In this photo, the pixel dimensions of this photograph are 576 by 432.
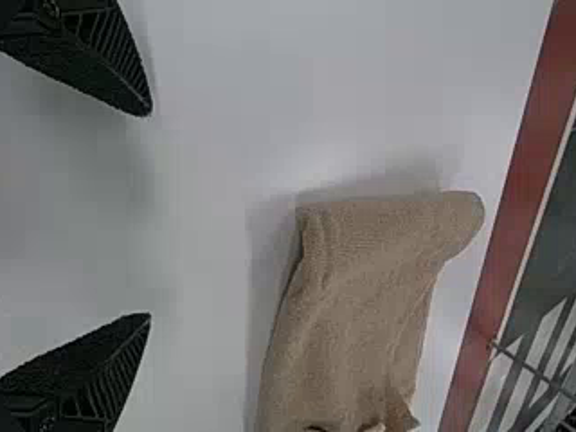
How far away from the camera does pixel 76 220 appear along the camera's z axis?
0.20m

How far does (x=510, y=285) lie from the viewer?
2878mm

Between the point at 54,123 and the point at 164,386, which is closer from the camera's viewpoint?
the point at 54,123

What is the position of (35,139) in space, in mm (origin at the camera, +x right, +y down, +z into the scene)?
(-109, -33, 171)

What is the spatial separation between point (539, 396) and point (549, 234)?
3312mm

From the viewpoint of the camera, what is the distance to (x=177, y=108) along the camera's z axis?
0.655 feet

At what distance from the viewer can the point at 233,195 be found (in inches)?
9.42

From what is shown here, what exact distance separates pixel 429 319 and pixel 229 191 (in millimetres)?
327

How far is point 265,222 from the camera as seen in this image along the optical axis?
0.859 ft

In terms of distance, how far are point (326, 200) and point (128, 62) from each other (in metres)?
0.17

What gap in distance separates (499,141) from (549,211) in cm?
290.7

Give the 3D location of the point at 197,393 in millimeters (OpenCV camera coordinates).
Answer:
(-67, 131, 290)

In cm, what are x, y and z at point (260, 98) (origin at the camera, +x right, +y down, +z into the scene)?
(-1.6, -6.7, 22.4)

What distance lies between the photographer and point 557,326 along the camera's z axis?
13.698 feet

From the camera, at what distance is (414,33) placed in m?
0.27

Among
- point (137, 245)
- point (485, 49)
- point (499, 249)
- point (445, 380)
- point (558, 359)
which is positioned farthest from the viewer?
point (558, 359)

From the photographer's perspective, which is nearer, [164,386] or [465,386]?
[164,386]

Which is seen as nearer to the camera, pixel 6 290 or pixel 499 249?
pixel 6 290

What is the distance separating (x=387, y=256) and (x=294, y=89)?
0.503 ft

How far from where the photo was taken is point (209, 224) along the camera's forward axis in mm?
238

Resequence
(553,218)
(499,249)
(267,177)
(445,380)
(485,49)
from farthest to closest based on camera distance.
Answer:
(553,218) > (499,249) > (445,380) > (485,49) > (267,177)

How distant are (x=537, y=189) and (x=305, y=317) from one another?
277.7cm

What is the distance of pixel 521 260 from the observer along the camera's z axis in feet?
9.23
